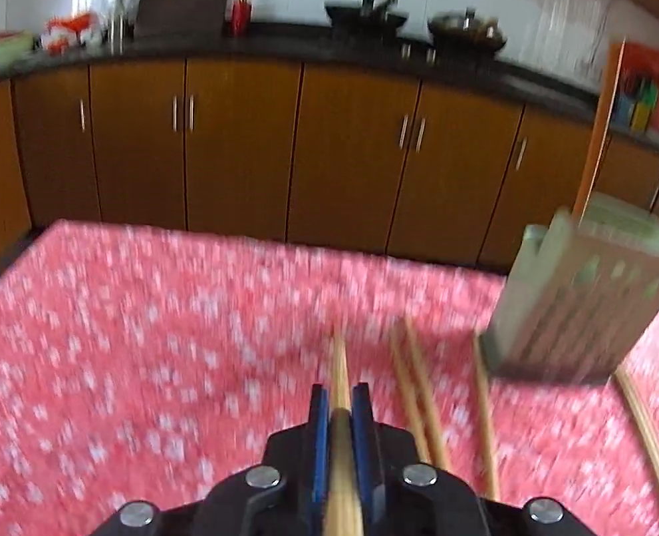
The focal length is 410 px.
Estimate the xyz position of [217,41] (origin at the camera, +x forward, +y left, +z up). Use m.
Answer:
(1.289, 0.407, 0.828)

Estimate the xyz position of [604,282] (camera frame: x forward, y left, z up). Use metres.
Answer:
(0.232, -0.186, -0.007)

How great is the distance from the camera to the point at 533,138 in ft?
4.174

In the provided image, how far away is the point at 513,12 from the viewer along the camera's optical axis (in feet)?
4.840

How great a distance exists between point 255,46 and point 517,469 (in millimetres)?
1361

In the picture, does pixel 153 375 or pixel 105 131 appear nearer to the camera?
pixel 153 375

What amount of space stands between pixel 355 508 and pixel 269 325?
24.4 cm

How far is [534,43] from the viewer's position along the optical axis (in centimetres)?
154.9

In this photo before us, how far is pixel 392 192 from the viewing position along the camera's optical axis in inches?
55.47

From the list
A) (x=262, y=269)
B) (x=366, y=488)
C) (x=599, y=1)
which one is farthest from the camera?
(x=599, y=1)

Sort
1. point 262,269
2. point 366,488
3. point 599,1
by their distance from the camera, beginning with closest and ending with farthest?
point 366,488 < point 262,269 < point 599,1

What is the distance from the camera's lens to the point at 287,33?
1.545 metres

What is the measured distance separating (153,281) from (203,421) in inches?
6.00

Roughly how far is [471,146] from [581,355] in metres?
1.173

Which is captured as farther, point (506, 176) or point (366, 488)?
point (506, 176)

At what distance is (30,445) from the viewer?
0.186 meters

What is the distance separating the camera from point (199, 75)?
1.166 meters

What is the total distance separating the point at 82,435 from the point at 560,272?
318 millimetres

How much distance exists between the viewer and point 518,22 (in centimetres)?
150.2

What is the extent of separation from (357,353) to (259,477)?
23.0 cm

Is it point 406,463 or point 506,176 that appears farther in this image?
point 506,176

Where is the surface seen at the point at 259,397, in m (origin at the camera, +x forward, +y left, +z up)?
(0.255, 0.046, -0.083)

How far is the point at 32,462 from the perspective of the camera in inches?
6.98
